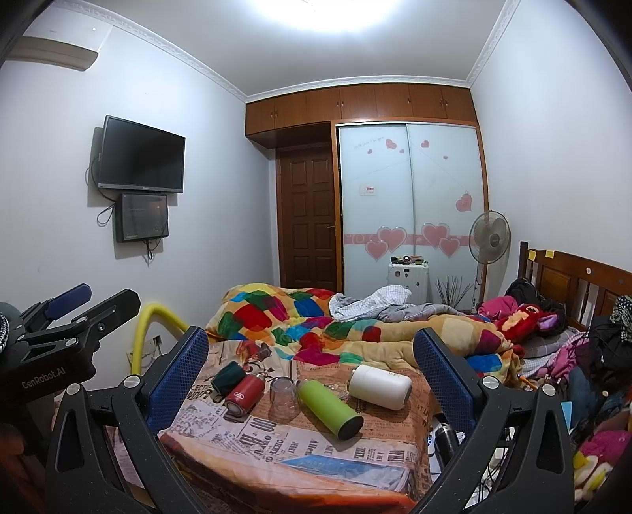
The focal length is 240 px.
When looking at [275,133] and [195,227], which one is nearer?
[195,227]

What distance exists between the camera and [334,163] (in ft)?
7.491

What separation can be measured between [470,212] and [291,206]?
7.155ft

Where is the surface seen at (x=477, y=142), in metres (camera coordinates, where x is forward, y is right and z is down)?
(1.806, 1.708, -1.200)

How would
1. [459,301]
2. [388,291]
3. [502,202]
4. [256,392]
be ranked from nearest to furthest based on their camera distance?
[256,392] < [388,291] < [502,202] < [459,301]

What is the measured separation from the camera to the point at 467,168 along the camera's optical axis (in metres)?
1.904

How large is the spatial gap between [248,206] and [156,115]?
1.542 meters

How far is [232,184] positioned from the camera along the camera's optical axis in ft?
7.681

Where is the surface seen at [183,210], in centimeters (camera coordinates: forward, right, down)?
(169.9, -96.8, -40.0)

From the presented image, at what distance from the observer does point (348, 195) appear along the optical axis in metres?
2.338

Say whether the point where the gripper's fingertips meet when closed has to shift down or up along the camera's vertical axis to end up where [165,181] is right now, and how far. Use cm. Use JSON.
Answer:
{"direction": "up", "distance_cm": 57.9}

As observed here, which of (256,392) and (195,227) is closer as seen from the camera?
(256,392)

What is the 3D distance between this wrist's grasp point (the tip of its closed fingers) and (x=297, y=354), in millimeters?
797

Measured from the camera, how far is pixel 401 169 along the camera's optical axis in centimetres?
212.8

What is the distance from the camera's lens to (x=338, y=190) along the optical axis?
2.317 meters

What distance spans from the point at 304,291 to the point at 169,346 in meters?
1.090

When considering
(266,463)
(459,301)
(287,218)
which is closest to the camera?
(266,463)

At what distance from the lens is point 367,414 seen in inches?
18.20

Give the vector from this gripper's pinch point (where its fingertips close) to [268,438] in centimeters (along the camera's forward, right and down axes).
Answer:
(28.1, -8.4, 33.5)

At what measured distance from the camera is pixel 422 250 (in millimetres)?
2186

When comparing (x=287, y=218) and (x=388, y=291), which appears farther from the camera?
(x=287, y=218)

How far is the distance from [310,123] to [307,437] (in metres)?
2.601

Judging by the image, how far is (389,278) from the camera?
202.3 centimetres

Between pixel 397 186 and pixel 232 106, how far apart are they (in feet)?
6.344

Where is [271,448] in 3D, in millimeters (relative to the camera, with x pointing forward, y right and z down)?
(383, -73, 375)

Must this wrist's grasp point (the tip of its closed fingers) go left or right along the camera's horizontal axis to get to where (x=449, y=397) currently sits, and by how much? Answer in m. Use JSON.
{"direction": "right", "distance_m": 0.055}

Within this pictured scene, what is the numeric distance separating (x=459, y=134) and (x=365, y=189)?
1200mm
